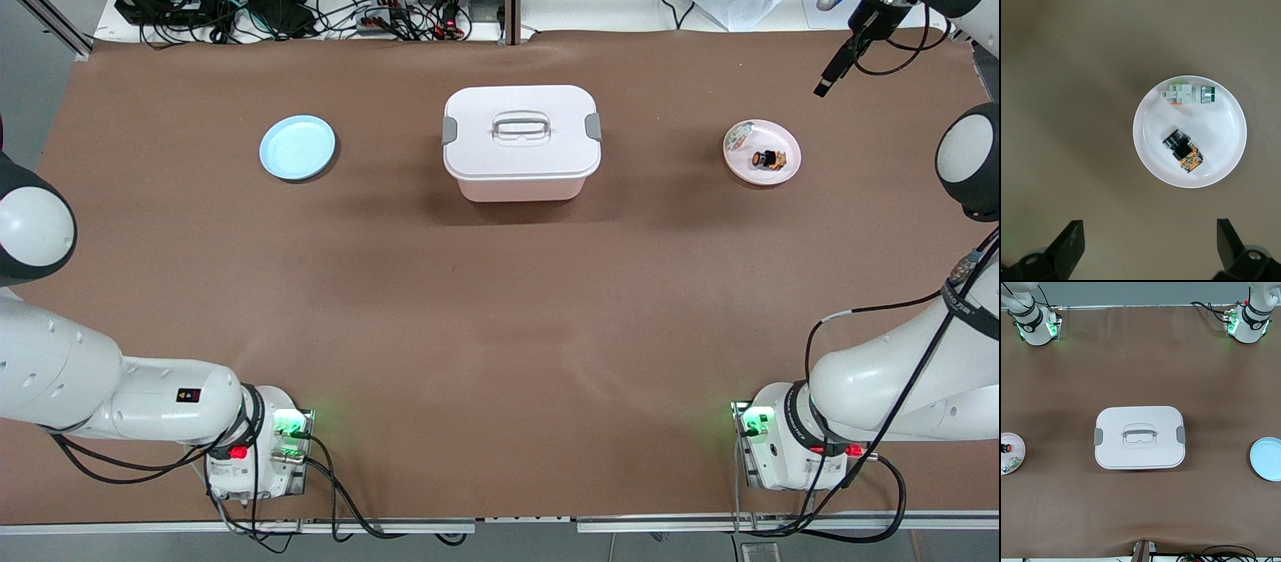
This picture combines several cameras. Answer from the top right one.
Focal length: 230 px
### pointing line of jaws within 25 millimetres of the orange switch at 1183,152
no

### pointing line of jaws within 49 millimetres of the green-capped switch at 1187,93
no

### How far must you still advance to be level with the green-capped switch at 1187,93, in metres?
0.184 metres

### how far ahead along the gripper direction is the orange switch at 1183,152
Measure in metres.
0.203 metres

